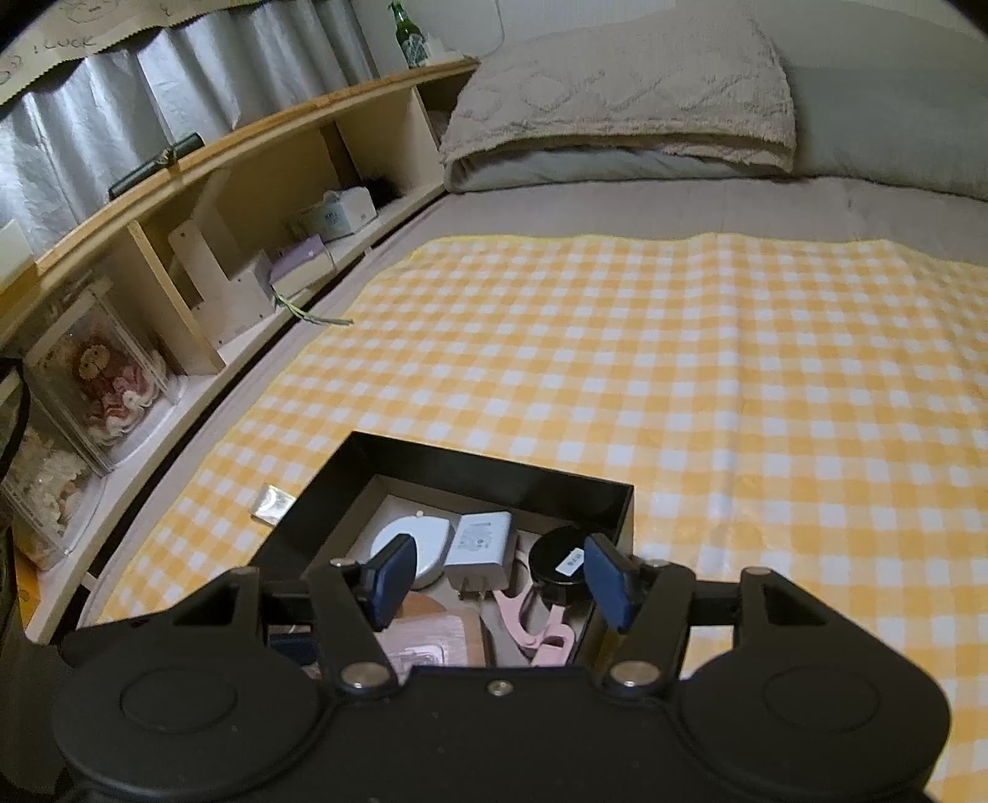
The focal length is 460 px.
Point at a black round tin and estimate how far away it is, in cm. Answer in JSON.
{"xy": [556, 564], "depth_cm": 24.6}
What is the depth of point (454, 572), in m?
0.257
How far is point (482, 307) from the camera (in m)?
0.535
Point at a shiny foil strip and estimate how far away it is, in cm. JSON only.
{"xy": [272, 504], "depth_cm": 35.4}
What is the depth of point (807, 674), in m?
0.048
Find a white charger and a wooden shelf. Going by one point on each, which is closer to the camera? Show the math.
White charger: at (481, 546), depth ≈ 26.2 cm
Wooden shelf: at (203, 204), depth ≈ 50.9 cm
Depths: 26.2 < 50.9
Answer: white charger
